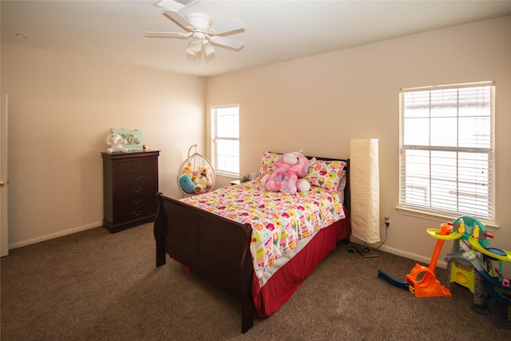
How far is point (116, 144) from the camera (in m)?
3.941
